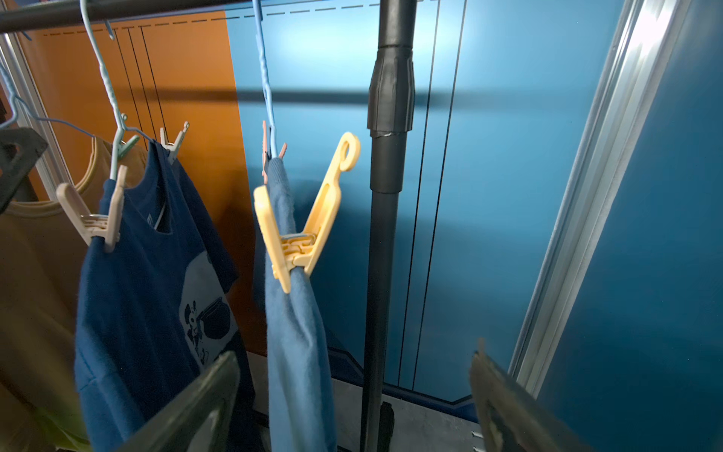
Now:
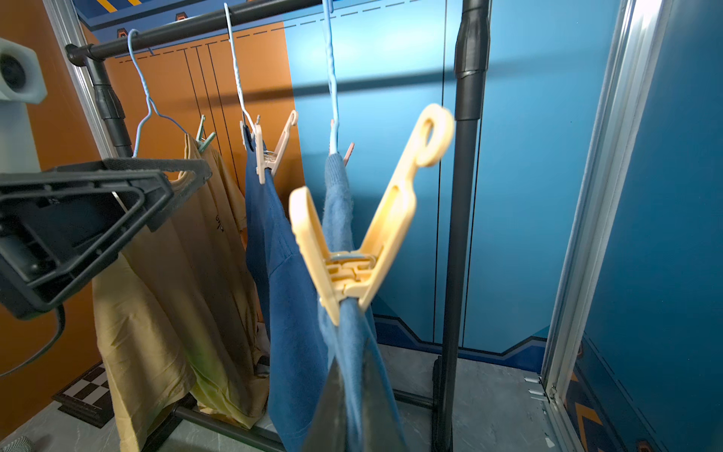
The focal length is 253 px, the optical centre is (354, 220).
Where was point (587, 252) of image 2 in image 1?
[547, 318]
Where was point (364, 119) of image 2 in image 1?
[315, 136]
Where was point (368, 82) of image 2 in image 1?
[320, 95]
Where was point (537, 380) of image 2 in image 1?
[485, 436]
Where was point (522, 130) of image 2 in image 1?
[489, 173]
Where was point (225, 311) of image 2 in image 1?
hidden
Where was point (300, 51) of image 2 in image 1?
[244, 49]
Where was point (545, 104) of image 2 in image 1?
[516, 147]
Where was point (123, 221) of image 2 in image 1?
moved
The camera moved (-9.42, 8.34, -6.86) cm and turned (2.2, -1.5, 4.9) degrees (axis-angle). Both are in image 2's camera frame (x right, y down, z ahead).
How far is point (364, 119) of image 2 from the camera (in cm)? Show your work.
Match in image 1: (315, 136)
Lens distortion: small
With the camera's turn undone = (315, 136) rotated by (-2.2, 1.5, -4.9) degrees = (316, 150)
Disparity in x = 316 - 364 = -48 px
Pixels from centre = 316 - 354 = -38 px
Depth = (focal length × move right - pixels from centre × move ahead) / disparity = (253 × (-9.42) - (-38) × (-6.86)) / (-48) = (-2383.26 - 260.68) / (-48) = -2643.94 / (-48) = 55.1 cm
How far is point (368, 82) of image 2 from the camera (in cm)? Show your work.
Match in image 1: (320, 95)
Lens distortion: small, but non-square pixels can throw off triangulation
Estimated depth ≈ 52.4 cm
